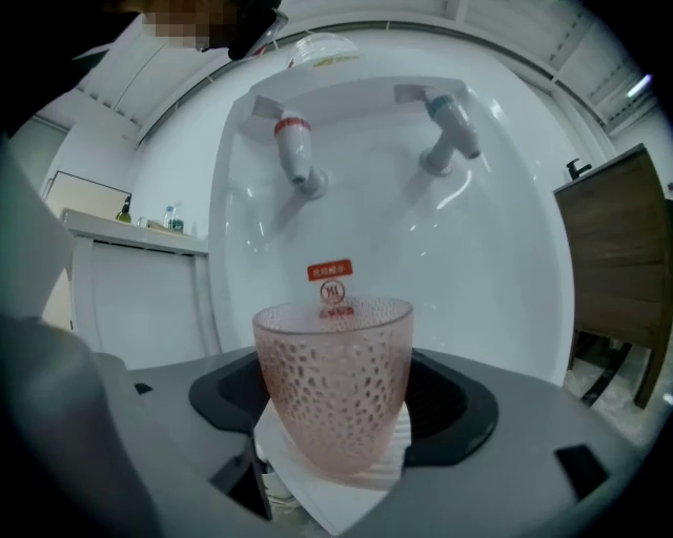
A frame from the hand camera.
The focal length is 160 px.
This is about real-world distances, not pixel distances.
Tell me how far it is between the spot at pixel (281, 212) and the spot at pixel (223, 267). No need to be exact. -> 6 centimetres
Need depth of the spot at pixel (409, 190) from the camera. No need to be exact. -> 11 centimetres
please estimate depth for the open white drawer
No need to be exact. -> no open white drawer in this image
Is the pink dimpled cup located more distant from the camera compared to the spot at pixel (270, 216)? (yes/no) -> no
